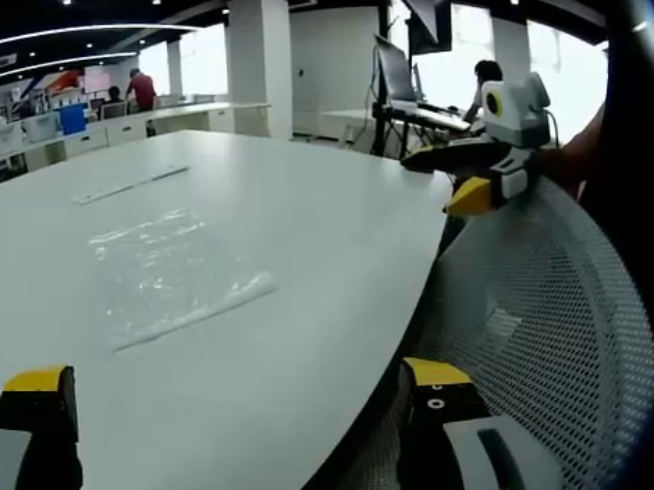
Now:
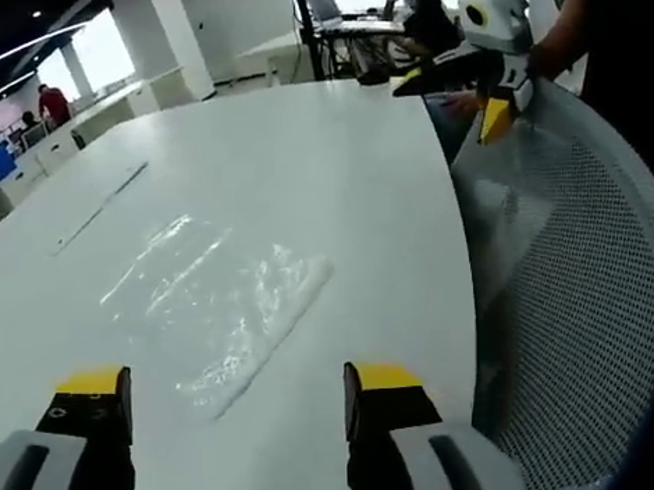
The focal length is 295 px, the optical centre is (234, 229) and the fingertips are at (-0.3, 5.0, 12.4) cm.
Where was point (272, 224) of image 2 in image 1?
[251, 241]
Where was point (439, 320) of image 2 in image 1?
[342, 362]
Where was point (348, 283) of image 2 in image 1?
[282, 304]
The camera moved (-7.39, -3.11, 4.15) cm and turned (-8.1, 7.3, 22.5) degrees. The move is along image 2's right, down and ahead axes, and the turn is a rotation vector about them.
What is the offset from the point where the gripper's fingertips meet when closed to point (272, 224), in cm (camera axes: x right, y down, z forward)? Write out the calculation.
Same point in image 1: (251, 241)
Lens distortion: small
Without the rotation = (251, 241) rotated by (8.1, -7.3, -22.5) degrees = (209, 200)
Parallax in x = 209 - 272 = -63 px
Pixels from centre = 209 - 234 = -25 px
Depth = (focal length * move right - pixels from centre * move ahead) / parallax = (295 * (-7.39) - (-25) * 4.15) / (-63) = (-2180.05 - (-103.75)) / (-63) = -2076.3 / (-63) = 33.0 cm
Right of the camera = (x - centre x) * depth / focal length = (272 - 234) * 33.0 / 295 = 4.3 cm
Down from the camera = (y - centre y) * depth / focal length = (224 - 229) * 33.0 / 295 = -0.6 cm
Offset = (right, down, depth) - fingertips = (4.3, -0.6, 33.0) - (-0.3, 5.0, 12.4) = (4.6, -5.6, 20.6) cm
Between the fingers? no
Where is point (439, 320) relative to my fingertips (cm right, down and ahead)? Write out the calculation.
Same point in image 1: (342, 362)
Lens distortion: too large to triangulate
Depth: about 18.3 cm
Right of the camera: about 16.2 cm
Down from the camera: about 7.2 cm
Offset = (right, down, depth) - fingertips = (16.2, 7.2, 18.3) - (-0.3, 5.0, 12.4) = (16.5, 2.2, 5.9) cm
Between the fingers? no
